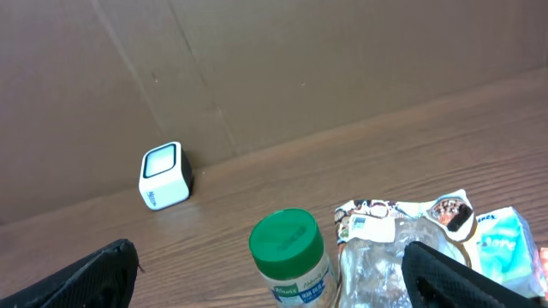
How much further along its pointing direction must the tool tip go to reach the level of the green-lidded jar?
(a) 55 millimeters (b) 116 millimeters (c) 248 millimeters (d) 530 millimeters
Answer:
(b)
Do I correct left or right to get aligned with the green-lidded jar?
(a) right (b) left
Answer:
(a)
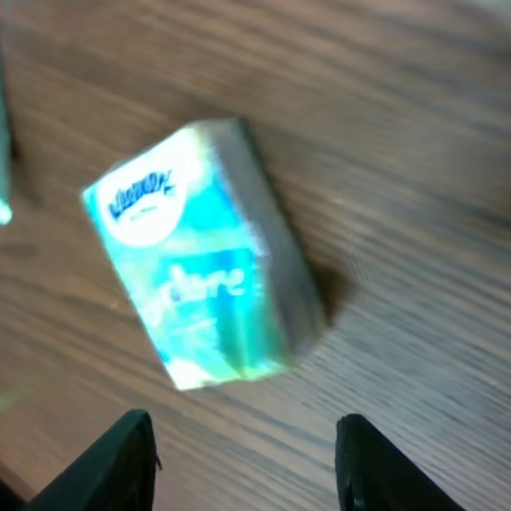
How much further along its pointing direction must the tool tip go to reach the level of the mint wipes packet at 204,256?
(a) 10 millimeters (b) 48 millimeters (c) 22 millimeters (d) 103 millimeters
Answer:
(b)
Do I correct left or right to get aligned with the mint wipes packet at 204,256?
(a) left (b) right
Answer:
(a)
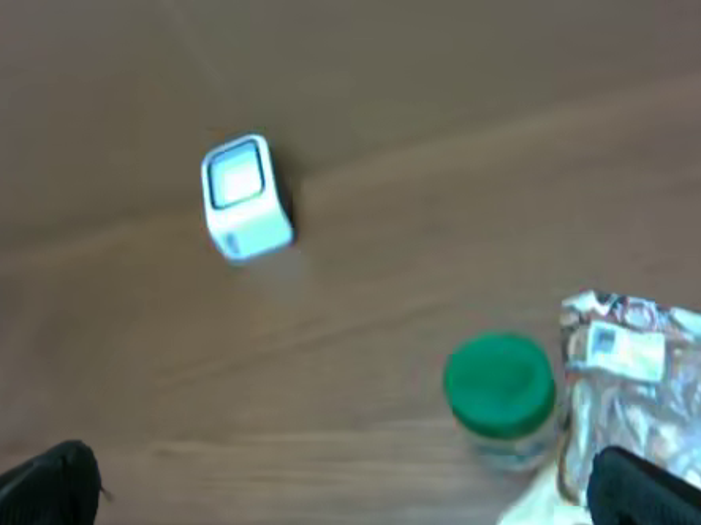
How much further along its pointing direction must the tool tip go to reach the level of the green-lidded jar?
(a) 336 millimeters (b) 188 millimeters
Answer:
(b)
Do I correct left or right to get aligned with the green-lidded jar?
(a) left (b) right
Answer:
(b)
